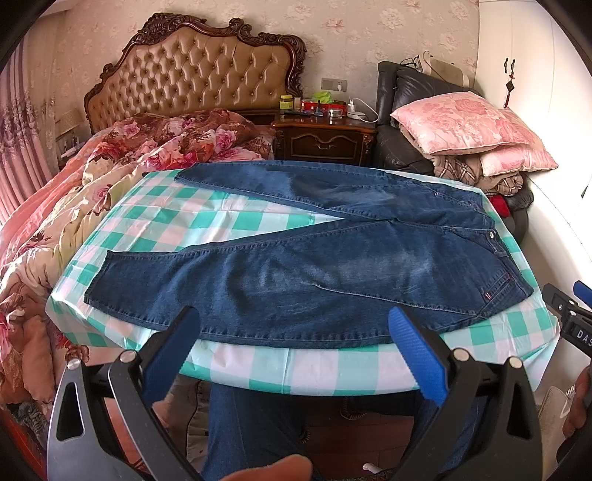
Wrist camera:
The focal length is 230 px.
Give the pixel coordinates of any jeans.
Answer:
303,266
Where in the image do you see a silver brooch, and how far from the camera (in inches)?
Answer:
no silver brooch in this image
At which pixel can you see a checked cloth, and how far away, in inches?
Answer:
333,370, 10 inches
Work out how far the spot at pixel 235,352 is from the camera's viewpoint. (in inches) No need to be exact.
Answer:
11 inches
